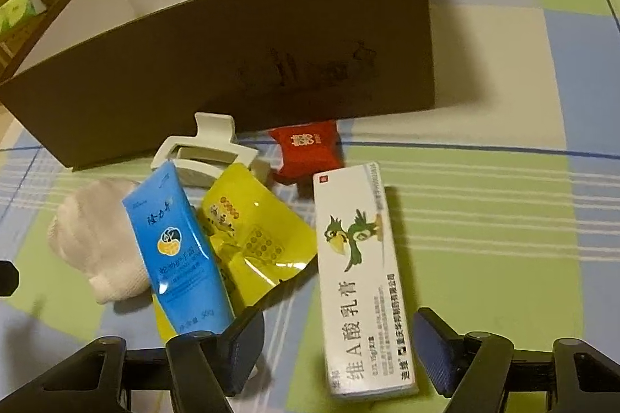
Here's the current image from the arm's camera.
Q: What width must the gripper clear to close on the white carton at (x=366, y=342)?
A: Approx. 3.9 cm.
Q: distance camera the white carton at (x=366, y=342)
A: Approx. 18.3 cm.
